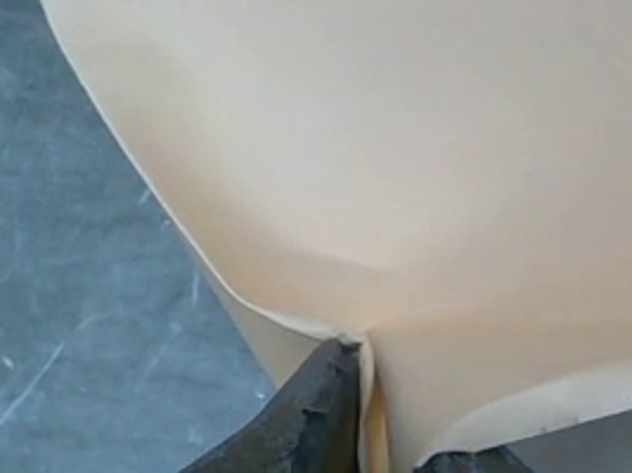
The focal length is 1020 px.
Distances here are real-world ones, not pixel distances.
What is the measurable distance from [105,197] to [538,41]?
162 millimetres

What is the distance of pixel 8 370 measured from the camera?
0.321 meters

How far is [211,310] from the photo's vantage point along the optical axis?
31.4 centimetres

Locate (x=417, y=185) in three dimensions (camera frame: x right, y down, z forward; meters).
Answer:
(0.019, -0.009, 0.188)

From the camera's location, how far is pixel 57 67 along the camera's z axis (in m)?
0.319

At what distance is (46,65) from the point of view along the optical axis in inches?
12.58

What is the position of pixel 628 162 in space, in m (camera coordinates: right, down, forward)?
(0.058, -0.014, 0.183)

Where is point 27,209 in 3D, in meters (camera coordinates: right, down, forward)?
(-0.086, -0.008, 0.321)

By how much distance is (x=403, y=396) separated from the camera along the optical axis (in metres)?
0.117

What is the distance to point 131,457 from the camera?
0.317m

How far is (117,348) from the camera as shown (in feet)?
1.041

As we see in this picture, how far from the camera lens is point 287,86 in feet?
0.672

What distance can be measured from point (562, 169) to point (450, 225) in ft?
0.078

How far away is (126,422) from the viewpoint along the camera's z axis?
0.317m
